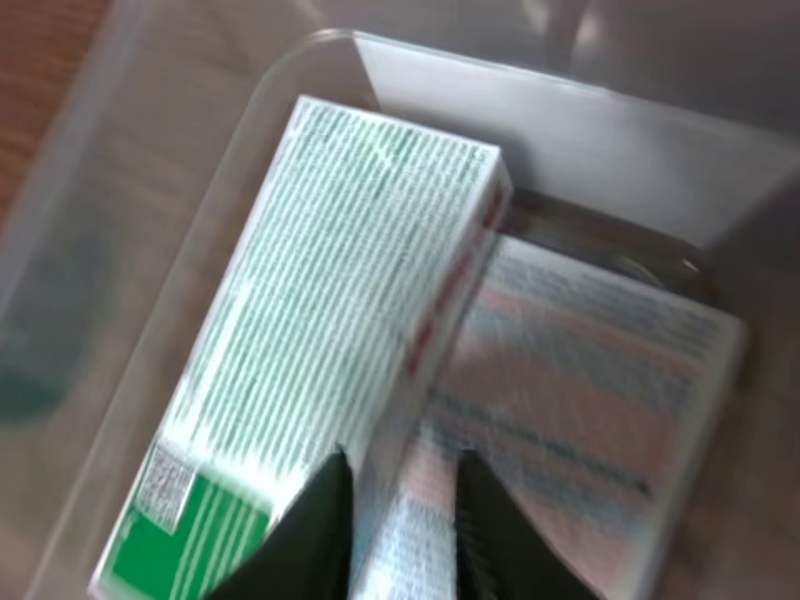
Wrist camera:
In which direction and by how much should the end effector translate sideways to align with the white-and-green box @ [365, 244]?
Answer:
8 mm to the left
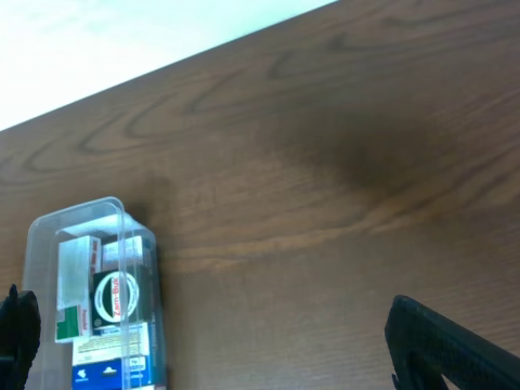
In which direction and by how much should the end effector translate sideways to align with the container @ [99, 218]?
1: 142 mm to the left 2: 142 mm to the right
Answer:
1
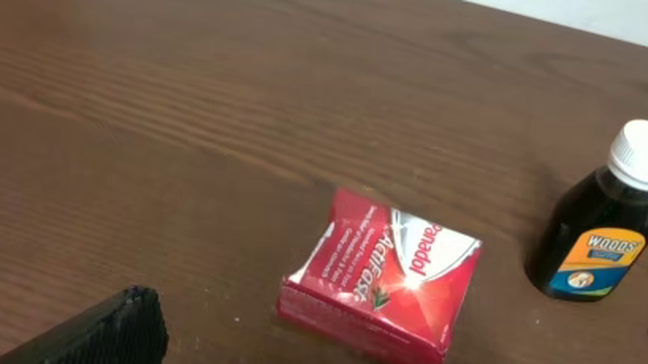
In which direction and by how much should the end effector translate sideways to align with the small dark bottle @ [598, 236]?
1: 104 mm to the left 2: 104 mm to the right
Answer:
2
